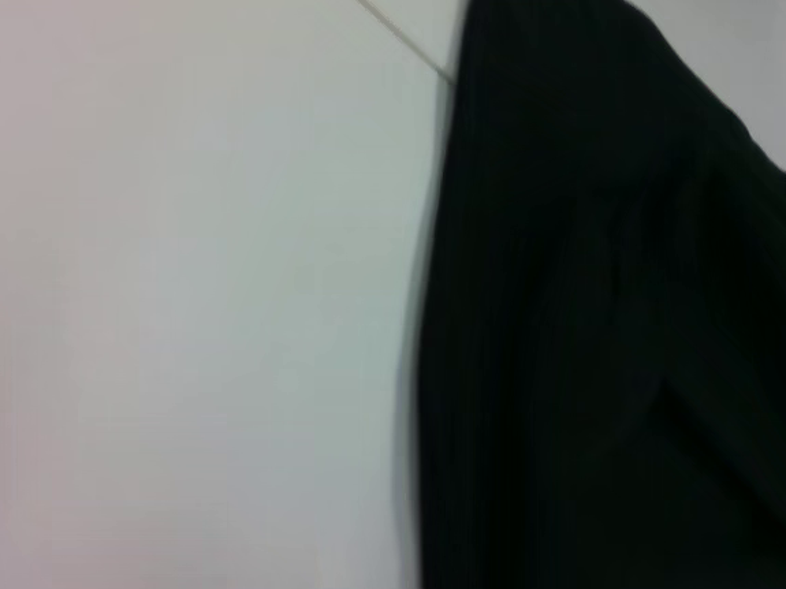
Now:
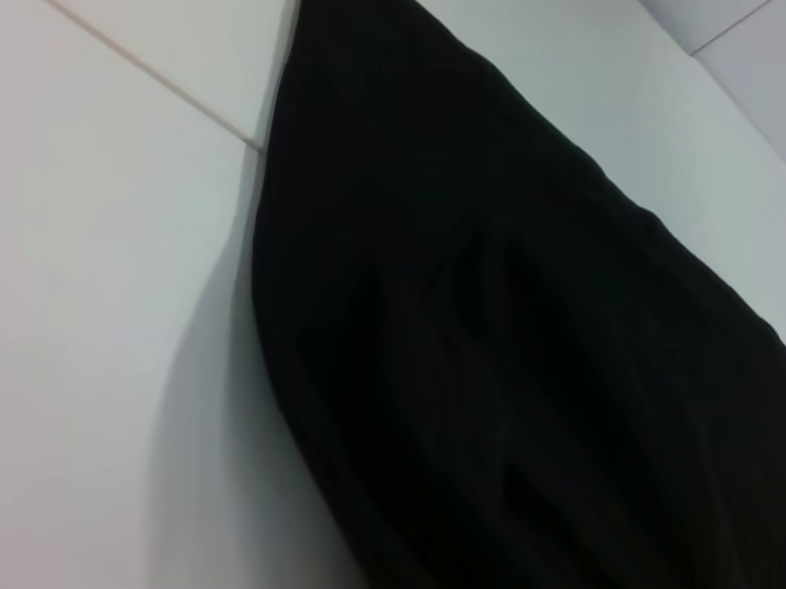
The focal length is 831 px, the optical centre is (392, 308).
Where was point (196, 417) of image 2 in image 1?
[399, 314]
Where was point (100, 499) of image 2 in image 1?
[327, 374]
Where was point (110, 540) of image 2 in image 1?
[336, 411]
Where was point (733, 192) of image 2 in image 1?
out of view
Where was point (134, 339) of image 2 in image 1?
[347, 236]
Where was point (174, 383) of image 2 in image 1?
[380, 281]
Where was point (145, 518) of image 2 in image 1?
[363, 397]
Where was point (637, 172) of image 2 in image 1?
[777, 140]
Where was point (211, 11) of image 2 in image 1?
out of view
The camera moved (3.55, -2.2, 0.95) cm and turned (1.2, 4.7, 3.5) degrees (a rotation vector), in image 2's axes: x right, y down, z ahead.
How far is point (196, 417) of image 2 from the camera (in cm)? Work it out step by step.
In image 1: (399, 314)
Lens distortion: small
Corrected for the turn = (399, 314) rotated by (-1.2, -4.7, -3.5) degrees = (332, 333)
Shift in x = 332 - 196 = 136 px
Pixels from centre = 332 - 392 = -60 px
Depth = (focal length * move right - pixels from centre * move ahead) / shift = (831 * 3.55 - (-60) * 0.95) / 136 = (2950.05 - (-57)) / 136 = 3007.05 / 136 = 22.1 cm
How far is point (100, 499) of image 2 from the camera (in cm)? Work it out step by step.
In image 1: (327, 374)
Lens distortion: small
Corrected for the turn = (327, 374) rotated by (-1.2, -4.7, -3.5) degrees = (262, 398)
Shift in x = 262 - 100 = 162 px
Pixels from centre = 262 - 392 = -130 px
Depth = (focal length * move right - pixels from centre * move ahead) / shift = (831 * 3.55 - (-130) * 0.95) / 162 = (2950.05 - (-123.5)) / 162 = 3073.55 / 162 = 19.0 cm
